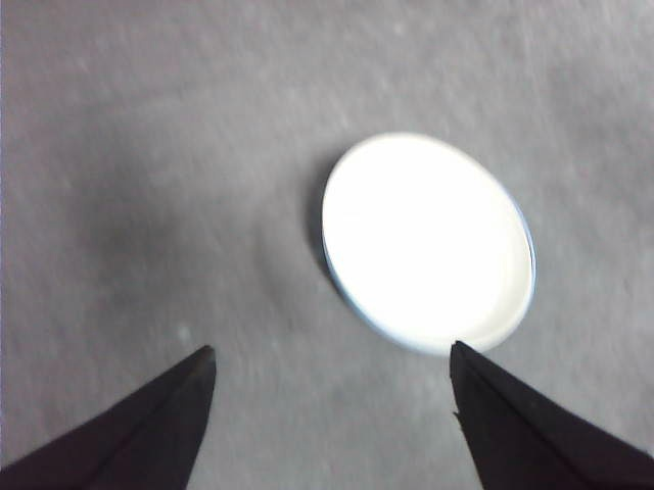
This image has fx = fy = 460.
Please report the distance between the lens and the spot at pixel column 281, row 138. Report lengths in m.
0.440
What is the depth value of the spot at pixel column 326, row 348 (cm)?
37.1
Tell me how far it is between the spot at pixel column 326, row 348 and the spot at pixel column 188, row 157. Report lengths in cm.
20.3
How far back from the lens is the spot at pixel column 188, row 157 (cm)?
40.5
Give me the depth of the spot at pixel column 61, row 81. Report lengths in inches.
15.9
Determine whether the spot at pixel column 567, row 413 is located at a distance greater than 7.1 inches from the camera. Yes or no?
no
